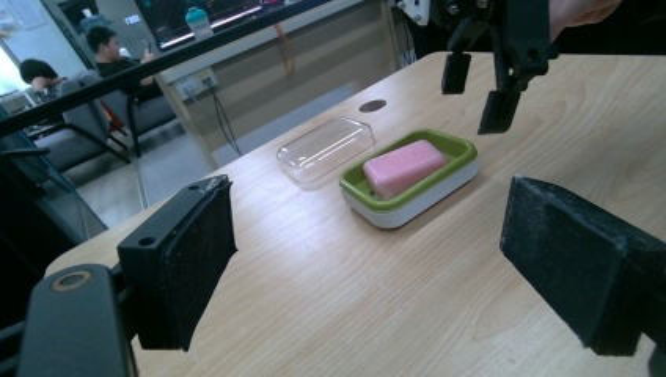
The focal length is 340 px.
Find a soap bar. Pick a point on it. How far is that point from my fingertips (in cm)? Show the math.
Where the fingertips would meet: at (363, 194), depth ~ 11.2 cm
Soap bar: at (404, 165), depth ~ 34.8 cm
Ahead = object depth - fingertip depth = 34.8 - 11.2 = 23.6 cm
Right of the fingertips ~ 6.3 cm
Down from the fingertips ~ -2.6 cm
Total distance = sqrt(ahead**2 + right**2 + down**2) = sqrt(23.6**2 + 6.3**2 + (-2.6)**2) = 24.6 cm
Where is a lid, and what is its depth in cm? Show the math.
Position in the image: (325, 148)
Opposite edges: (284, 171), (366, 125)
Span in pixels = sqrt((366 - 284)**2 + (171 - 125)**2) = 94 px
Real span ~ 14.4 cm
Depth = focal length * real span / span in pixels = 340 * 14.4 / 94 = 52.1 cm
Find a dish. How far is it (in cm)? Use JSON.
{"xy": [424, 192], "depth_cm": 32.2}
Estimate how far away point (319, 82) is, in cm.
152.4
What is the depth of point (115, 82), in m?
0.843
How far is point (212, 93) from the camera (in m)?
1.357
